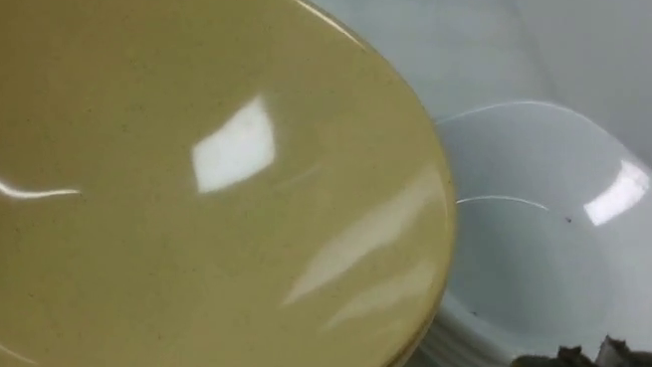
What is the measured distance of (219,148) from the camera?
0.353 meters

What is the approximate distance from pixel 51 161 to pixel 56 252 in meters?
0.038

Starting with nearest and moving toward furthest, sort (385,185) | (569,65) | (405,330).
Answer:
(405,330), (385,185), (569,65)

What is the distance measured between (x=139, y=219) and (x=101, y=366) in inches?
2.64

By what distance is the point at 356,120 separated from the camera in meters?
0.331

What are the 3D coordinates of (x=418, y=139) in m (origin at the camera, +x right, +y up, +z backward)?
(0.031, 0.015, -0.310)

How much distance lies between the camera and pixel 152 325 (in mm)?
314

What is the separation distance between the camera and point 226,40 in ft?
1.162

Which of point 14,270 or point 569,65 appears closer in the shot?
point 14,270

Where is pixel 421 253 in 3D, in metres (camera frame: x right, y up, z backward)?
(0.029, -0.021, -0.274)

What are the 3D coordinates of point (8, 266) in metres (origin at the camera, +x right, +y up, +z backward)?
(-0.115, -0.030, -0.316)

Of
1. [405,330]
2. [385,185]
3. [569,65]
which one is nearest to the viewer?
[405,330]

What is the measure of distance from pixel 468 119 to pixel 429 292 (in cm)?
15.6

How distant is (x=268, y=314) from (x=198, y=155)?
0.080 m

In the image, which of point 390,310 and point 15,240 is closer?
point 390,310

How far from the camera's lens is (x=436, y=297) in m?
0.252

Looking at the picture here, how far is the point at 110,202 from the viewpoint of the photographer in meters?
0.344

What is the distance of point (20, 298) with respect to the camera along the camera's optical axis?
0.309 m

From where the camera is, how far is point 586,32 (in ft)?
1.556

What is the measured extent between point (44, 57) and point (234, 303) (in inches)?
4.76

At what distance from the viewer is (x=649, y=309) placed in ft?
1.162
